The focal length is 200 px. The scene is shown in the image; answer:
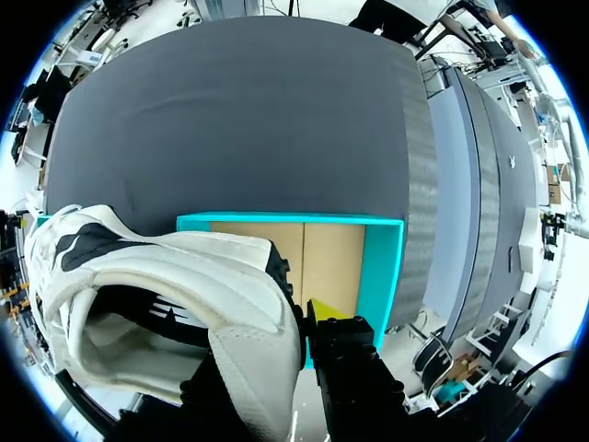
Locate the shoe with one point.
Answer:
(183, 304)

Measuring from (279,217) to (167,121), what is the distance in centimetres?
39.6

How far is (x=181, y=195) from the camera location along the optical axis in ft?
1.273

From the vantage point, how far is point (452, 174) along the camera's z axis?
1.954 ft

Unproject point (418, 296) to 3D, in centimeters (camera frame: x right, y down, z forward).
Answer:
(39.1, 21.9, 48.5)

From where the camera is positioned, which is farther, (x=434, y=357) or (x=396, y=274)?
(x=434, y=357)

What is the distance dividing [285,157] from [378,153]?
0.228 meters

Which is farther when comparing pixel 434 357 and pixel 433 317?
pixel 433 317

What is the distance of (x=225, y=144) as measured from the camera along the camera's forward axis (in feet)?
1.266

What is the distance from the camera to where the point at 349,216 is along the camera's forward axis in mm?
303

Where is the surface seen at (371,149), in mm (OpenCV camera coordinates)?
(190, -183, 417)

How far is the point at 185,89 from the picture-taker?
1.165 feet

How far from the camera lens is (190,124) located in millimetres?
370

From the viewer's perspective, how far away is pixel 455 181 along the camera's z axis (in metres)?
0.585

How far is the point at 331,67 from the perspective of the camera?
1.261ft

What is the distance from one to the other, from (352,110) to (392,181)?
0.663ft

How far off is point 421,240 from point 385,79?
482mm
